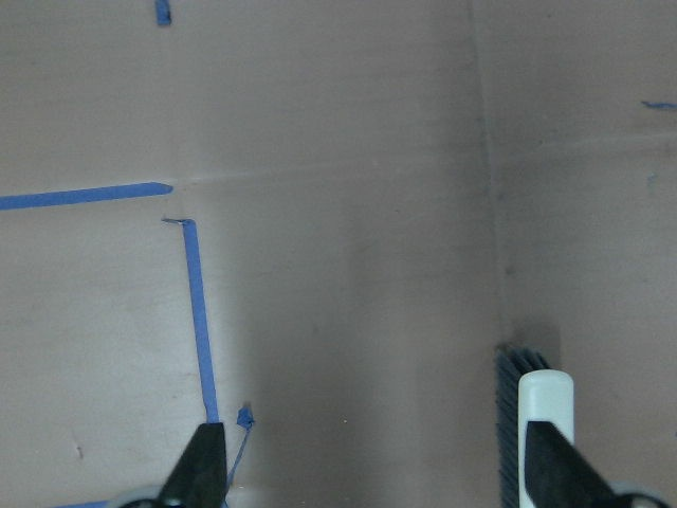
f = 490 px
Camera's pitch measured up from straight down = 4 degrees
